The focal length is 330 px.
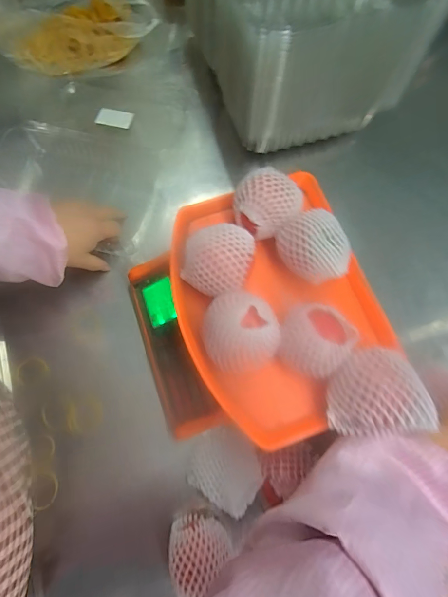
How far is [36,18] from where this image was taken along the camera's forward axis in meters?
0.54

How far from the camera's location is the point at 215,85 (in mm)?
580

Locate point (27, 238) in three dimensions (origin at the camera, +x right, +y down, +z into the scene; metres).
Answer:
(-0.221, -0.069, 0.357)

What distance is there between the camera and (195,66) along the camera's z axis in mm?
681

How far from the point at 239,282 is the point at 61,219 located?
10.04 inches

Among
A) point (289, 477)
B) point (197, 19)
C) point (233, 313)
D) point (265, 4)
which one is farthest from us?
point (197, 19)

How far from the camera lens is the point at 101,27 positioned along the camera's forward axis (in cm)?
56.8

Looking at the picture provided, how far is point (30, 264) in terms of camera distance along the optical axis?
1.222 feet

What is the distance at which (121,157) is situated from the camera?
52.9 centimetres

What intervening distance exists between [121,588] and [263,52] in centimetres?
78.5

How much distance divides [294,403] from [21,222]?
1.182 feet

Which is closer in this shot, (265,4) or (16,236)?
(16,236)

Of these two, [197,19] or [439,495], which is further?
[197,19]

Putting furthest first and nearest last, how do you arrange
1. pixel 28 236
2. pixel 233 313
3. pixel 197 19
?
pixel 197 19 → pixel 28 236 → pixel 233 313

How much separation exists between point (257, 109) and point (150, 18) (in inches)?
13.39

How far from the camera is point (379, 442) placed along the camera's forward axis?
346 mm

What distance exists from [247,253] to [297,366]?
0.406 feet

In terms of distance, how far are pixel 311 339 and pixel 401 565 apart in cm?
17.0

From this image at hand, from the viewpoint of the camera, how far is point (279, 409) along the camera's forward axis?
376 millimetres

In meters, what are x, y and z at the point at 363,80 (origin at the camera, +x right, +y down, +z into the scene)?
(0.201, -0.317, 0.462)

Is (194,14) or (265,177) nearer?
(265,177)

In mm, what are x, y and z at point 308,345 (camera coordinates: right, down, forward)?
(81, 43, 335)

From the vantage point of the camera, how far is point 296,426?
0.37 meters
